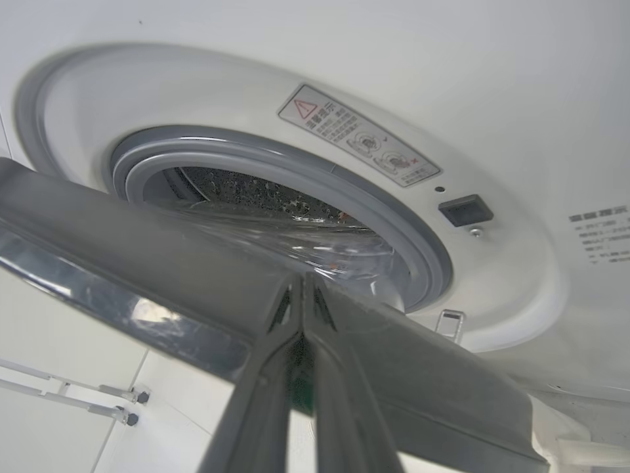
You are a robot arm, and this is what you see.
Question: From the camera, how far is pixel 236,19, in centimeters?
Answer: approx. 11.4 cm

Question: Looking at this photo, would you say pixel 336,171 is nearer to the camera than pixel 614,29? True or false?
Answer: false

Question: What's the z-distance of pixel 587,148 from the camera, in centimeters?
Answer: approx. 11.7 cm

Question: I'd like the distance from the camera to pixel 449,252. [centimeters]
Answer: approx. 23.2 cm

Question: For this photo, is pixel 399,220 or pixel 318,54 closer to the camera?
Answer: pixel 318,54

